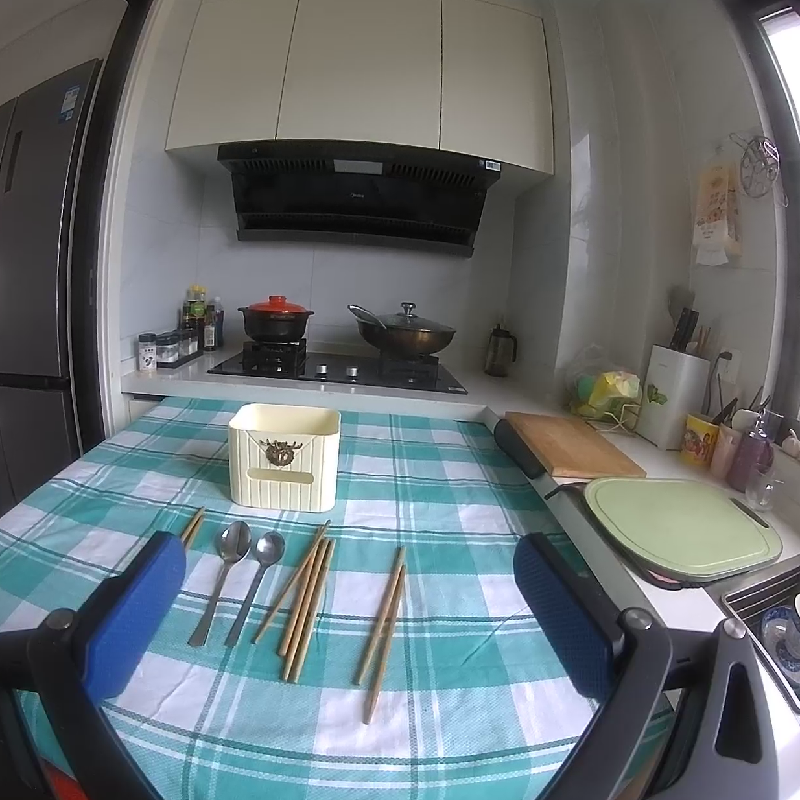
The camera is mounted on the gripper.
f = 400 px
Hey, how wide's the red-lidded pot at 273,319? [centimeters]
Around 20.4 centimeters across.
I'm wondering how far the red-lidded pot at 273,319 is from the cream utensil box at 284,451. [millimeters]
Around 753 millimeters, point to point.
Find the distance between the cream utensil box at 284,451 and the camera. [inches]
Its depth is about 21.8 inches.
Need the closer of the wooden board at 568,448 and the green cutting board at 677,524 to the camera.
The green cutting board is closer.
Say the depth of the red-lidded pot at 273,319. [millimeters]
It's about 1205 millimeters away.
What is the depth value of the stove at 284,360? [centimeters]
The camera is 124.9 centimeters from the stove at 284,360.
